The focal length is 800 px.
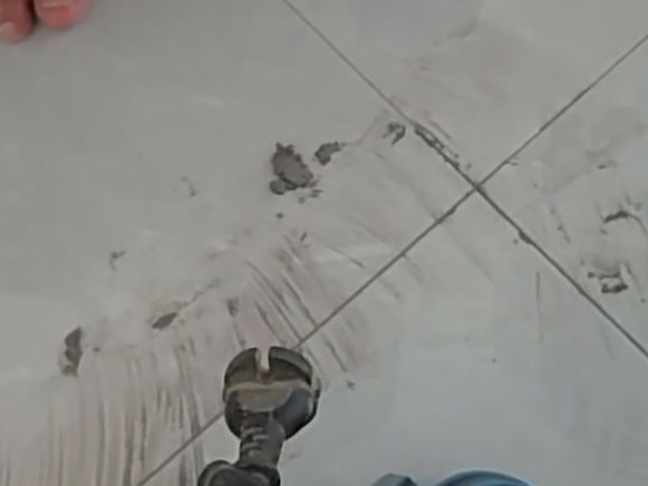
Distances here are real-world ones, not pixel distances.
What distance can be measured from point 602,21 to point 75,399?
0.348 meters

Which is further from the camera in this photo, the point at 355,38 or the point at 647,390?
the point at 355,38

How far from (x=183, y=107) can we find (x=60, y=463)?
7.28 inches

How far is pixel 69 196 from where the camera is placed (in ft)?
1.342

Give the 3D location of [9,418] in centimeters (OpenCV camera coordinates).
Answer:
(-14.6, 8.0, 37.8)

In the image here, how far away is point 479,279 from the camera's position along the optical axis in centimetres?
40.3

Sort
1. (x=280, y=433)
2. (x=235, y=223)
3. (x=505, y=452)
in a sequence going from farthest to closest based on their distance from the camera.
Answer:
(x=235, y=223) → (x=505, y=452) → (x=280, y=433)

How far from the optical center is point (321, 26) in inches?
17.46

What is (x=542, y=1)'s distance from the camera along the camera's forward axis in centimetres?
45.8

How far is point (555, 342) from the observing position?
1.295 feet

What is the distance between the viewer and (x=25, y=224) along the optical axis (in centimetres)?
40.4

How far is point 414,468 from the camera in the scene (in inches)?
14.55

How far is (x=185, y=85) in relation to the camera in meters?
0.429

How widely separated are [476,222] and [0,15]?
0.278 m

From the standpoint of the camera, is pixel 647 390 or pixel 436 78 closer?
pixel 647 390

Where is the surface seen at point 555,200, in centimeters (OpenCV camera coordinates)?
(12.0, -2.3, 41.8)

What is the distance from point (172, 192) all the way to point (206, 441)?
0.410ft

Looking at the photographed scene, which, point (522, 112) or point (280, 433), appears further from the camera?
point (522, 112)

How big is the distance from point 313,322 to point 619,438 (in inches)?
5.95

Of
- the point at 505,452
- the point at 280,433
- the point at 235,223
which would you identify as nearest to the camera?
the point at 280,433

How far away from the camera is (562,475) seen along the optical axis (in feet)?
1.222

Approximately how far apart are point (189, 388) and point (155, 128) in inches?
5.37

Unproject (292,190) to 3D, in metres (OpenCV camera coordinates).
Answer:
(-0.016, -0.028, 0.414)
